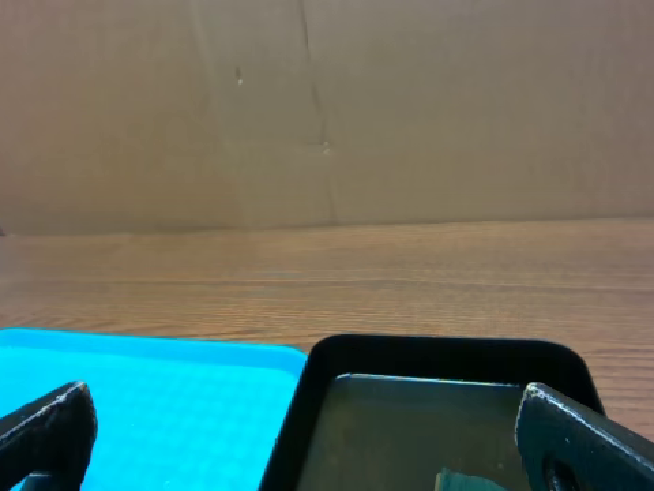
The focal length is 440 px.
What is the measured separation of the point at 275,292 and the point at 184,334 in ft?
0.371

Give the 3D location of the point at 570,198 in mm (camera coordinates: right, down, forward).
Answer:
(307, -60, 573)

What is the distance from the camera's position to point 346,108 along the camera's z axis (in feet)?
1.897

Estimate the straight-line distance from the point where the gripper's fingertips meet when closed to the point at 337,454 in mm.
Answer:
228

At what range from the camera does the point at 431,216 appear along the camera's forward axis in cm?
62.7

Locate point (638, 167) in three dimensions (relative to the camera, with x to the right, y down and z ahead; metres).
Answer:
(0.368, -0.093, 0.538)

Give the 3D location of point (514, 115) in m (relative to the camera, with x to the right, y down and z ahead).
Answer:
(0.224, -0.156, 0.539)

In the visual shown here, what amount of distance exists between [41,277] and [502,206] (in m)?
0.672

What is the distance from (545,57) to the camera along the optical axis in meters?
0.502

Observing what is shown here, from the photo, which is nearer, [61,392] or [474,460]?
[61,392]

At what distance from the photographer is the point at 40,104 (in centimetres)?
68.5

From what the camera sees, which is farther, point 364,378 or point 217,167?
point 217,167

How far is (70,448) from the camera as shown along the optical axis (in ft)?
0.272

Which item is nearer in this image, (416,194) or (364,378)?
(364,378)

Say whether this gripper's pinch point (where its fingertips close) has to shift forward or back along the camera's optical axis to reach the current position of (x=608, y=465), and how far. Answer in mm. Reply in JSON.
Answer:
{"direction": "back", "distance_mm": 25}

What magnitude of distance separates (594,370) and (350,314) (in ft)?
0.693

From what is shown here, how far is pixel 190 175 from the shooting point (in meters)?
0.683

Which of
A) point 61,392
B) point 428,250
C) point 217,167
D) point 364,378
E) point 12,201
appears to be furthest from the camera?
point 12,201

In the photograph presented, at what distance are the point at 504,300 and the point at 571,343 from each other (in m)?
0.077

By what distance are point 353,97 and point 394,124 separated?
63 mm

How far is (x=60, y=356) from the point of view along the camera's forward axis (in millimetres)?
446

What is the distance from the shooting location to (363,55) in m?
0.542

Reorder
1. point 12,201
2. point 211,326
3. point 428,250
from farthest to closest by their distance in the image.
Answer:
point 12,201 > point 428,250 > point 211,326

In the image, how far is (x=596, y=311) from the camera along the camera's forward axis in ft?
1.328

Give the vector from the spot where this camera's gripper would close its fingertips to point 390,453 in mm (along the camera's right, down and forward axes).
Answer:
(46, 102, 198)

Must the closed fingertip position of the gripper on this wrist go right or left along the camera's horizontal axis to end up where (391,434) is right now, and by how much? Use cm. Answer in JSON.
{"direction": "right", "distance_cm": 4.9}

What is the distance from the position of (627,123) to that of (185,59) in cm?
55.2
